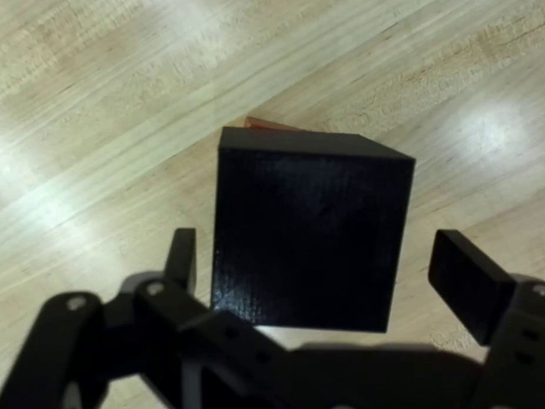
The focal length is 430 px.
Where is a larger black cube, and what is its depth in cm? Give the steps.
Location: (314, 186)
Opposite edges: (215, 223), (402, 235)
Span in the image = sqrt((402 - 215)^2 + (235 - 223)^2) = 187 px
Physical span ≈ 6.5 cm
Depth = focal length * physical span / span in the image = 430 * 6.5 / 187 = 14.9 cm
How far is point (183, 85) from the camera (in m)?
0.255
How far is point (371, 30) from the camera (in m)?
0.244
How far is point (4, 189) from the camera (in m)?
0.274
